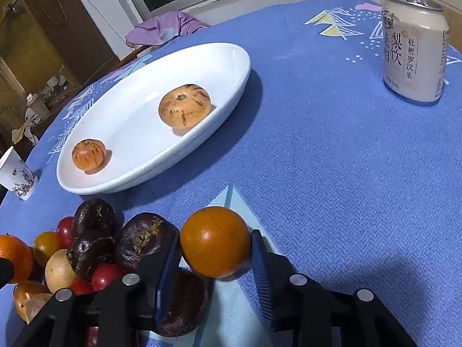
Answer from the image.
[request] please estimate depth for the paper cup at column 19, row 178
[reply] Looks like 29.5cm.
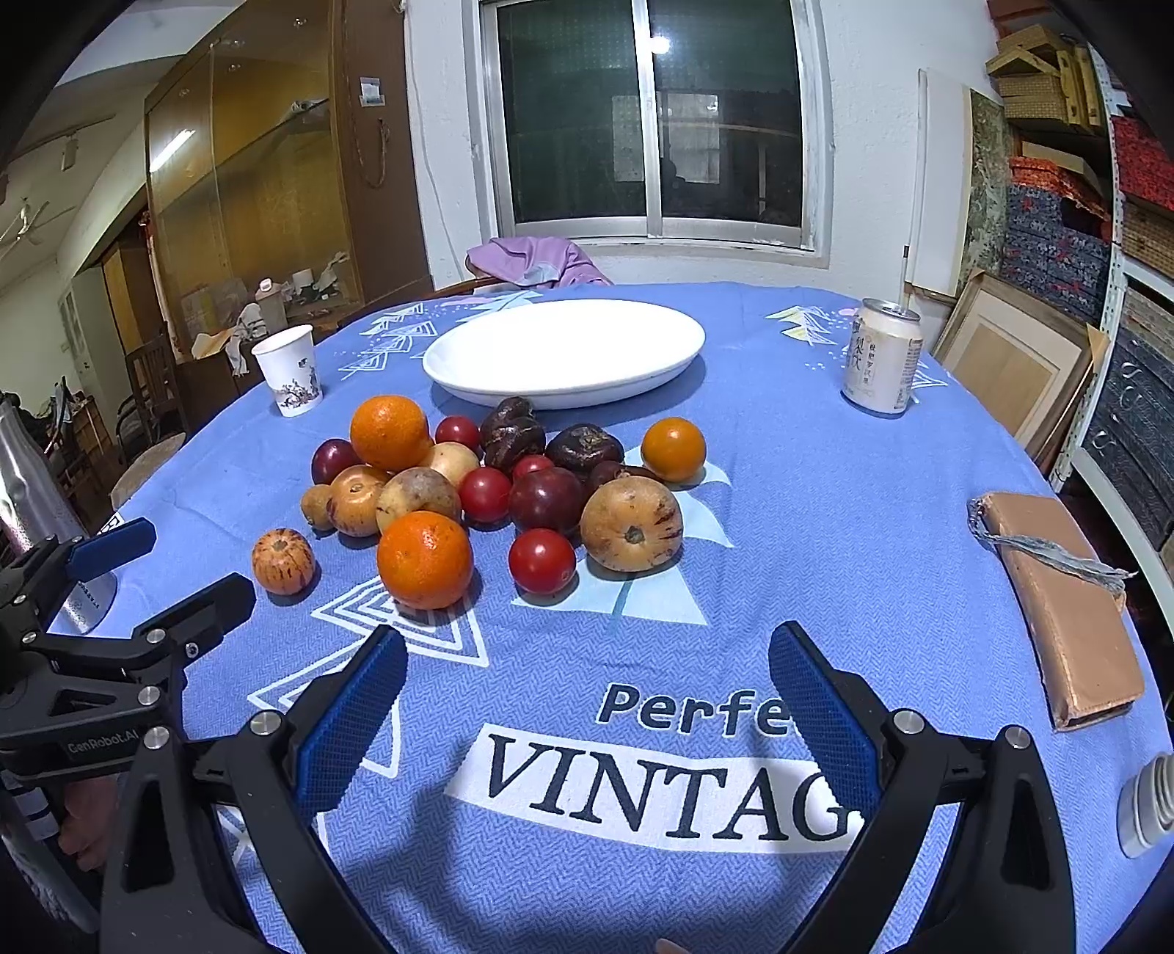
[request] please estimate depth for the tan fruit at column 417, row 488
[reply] Looks like 21.6cm.
